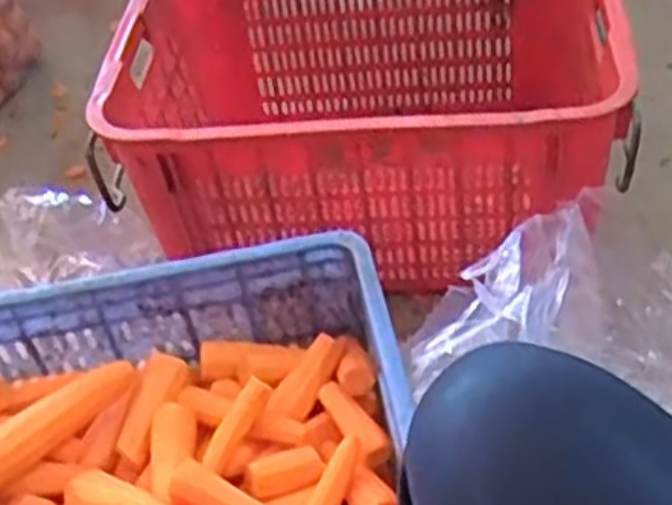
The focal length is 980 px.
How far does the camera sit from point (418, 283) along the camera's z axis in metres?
1.244

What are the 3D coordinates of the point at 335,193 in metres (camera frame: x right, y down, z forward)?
(-0.001, -0.068, 1.143)

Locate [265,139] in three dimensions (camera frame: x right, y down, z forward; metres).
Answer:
(-0.078, -0.126, 1.091)

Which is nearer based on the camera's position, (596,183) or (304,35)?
(596,183)

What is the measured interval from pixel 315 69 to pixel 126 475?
82.2 centimetres

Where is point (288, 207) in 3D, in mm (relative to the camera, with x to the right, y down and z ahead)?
(-56, -53, 1159)

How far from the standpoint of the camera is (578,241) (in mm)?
1013

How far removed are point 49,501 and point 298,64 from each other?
865mm

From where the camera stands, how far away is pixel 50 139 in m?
1.637

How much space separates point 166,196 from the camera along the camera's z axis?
1165 mm

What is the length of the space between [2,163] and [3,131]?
9.6 cm

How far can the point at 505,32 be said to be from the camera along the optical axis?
4.871 feet

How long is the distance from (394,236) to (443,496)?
70.6cm

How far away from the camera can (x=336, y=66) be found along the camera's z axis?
155.9 centimetres

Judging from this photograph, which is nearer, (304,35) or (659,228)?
(659,228)

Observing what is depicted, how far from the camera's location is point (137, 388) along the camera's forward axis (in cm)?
95.3

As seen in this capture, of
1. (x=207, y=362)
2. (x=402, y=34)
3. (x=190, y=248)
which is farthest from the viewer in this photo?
(x=402, y=34)

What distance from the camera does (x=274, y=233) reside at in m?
1.185

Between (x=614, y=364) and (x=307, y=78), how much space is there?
2.387 ft

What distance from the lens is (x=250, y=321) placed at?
3.310 feet

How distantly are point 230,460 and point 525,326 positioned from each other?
0.299 meters

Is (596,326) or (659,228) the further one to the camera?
(659,228)

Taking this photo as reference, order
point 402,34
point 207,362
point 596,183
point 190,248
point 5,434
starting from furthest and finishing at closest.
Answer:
point 402,34
point 190,248
point 596,183
point 207,362
point 5,434
